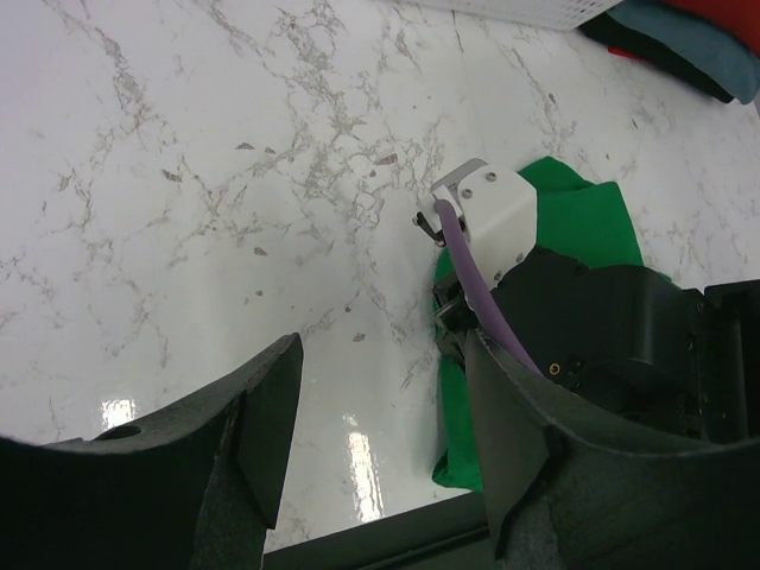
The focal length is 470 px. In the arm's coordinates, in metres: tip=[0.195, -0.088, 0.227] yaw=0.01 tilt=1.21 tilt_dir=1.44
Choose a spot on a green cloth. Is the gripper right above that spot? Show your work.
Green cloth: at (584, 220)
Going straight down, the gripper lands at: (281, 394)
Gap right in the picture ≈ 0.265 m
Gap up in the picture ≈ 0.163 m
Picture right, in the arm's axes = (cos(yaw), sin(yaw)) = (cos(0.01), sin(0.01)) = (1.000, 0.010)
Picture up, in the arm's axes = (-sin(yaw), cos(yaw)) = (-0.010, 1.000)
Move = gap right × picture right + gap up × picture up = 0.265 × (1.000, 0.010) + 0.163 × (-0.010, 1.000) = (0.263, 0.166) m
Goal = tip + move = (0.195, -0.088) + (0.263, 0.166) = (0.458, 0.078) m
Length of the move = √(0.263² + 0.166²) = 0.311 m
Lined up (within 0.02 m)? 0.311 ≥ 0.02, so no
